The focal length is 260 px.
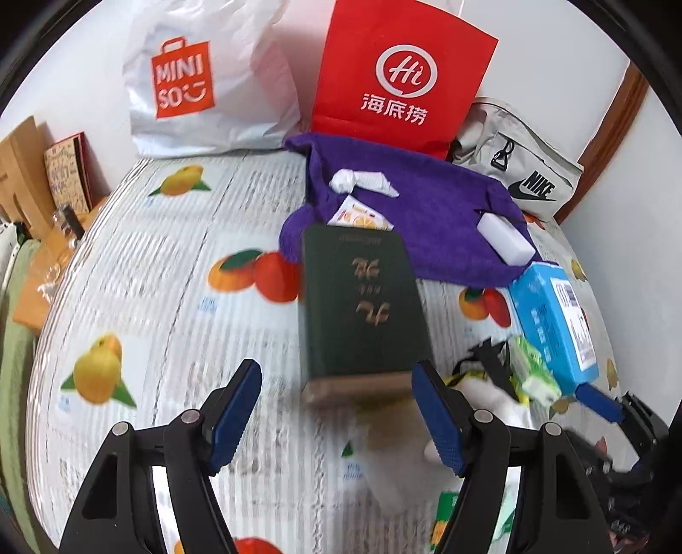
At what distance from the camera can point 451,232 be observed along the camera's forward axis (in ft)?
1.004

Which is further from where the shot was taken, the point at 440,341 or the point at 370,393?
the point at 440,341

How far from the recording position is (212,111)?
223mm

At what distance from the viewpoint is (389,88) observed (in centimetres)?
27.1

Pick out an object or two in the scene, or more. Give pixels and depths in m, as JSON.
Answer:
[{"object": "dark green book", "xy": [362, 306], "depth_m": 0.155}, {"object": "knotted white tissue", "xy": [362, 180], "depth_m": 0.301}, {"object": "fruit-print counter", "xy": [140, 299], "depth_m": 0.183}, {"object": "fruit-print sachet", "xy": [360, 214], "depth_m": 0.271}, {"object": "small white block", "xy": [504, 239], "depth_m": 0.287}]

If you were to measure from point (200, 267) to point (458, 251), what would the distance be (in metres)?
0.280

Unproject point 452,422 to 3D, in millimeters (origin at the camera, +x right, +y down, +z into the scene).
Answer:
(37, 40, 71)

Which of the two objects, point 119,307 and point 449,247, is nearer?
point 119,307

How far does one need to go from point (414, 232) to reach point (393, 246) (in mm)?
116

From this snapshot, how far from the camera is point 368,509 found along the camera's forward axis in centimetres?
14.1

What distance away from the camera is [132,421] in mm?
134

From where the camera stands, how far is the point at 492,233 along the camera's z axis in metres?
0.301

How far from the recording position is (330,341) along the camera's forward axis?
14.1 cm

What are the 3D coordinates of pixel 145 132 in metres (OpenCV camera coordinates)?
(-0.263, -0.225, 0.235)

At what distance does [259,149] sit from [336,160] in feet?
0.371

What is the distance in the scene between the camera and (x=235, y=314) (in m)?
0.199

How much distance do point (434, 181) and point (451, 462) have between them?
0.395 meters

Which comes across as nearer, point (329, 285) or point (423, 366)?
point (423, 366)
